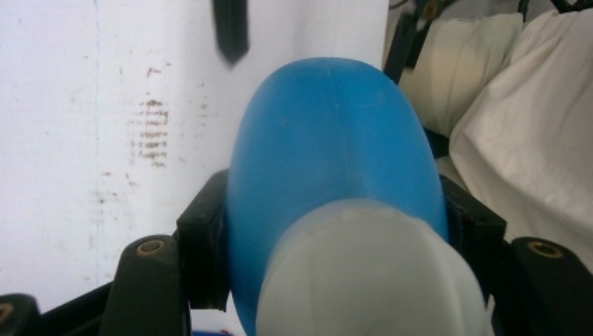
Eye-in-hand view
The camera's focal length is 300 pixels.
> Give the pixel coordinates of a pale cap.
(364, 279)
